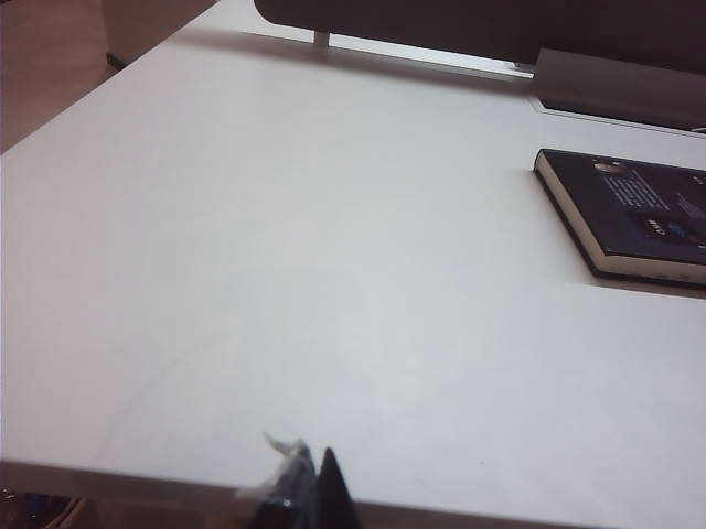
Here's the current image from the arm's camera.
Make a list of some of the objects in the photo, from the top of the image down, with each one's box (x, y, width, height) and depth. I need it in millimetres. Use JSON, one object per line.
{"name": "black monitor", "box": [255, 0, 451, 74], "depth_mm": 718}
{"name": "black book", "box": [535, 149, 171, 135], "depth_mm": 404}

